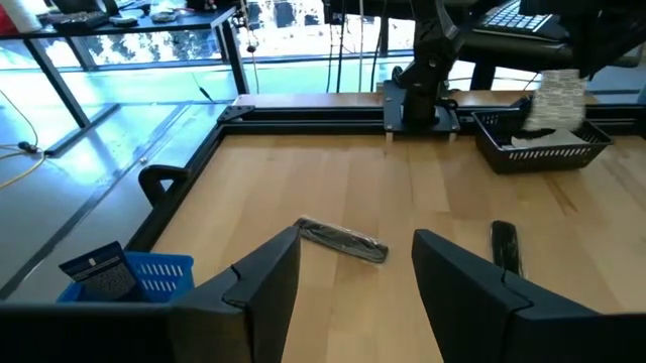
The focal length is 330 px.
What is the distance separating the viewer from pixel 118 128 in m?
2.48

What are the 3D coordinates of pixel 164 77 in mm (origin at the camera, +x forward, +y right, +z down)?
(3132, -1564, -1044)

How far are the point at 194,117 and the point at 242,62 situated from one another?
2.277 ft

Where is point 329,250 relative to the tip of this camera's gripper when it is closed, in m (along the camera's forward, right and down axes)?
(0.286, -0.006, 0.060)

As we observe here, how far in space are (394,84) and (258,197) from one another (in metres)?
0.39

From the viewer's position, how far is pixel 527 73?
758 millimetres

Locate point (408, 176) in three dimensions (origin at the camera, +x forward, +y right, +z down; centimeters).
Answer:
(49.1, 12.4, -1.2)

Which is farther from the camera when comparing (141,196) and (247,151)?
(141,196)

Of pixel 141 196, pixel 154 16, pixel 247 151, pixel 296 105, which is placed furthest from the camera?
pixel 141 196

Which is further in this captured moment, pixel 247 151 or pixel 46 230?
pixel 46 230

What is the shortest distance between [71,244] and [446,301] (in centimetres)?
199.8

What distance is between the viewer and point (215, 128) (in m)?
0.61

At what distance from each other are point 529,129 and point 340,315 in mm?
379

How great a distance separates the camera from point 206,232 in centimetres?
43.3

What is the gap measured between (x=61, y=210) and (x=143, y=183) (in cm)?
178.2

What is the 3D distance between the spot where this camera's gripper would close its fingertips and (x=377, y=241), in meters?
0.29

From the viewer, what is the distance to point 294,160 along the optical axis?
543 millimetres

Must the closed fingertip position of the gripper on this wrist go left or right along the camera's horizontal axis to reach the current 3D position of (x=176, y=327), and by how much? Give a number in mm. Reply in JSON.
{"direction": "left", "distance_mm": 26}

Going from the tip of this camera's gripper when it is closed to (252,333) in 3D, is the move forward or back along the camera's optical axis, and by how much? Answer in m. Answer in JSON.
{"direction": "back", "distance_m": 0.049}

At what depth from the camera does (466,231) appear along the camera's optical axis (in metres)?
0.40

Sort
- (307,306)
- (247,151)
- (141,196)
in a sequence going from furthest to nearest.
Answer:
(141,196) > (247,151) > (307,306)

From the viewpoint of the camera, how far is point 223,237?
0.42 meters

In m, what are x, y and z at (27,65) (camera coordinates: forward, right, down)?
(3.290, -3.033, -1.223)

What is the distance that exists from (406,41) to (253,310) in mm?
2966

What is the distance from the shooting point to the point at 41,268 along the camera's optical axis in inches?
58.39

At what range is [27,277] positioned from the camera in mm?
1453

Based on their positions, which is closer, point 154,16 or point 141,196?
point 154,16
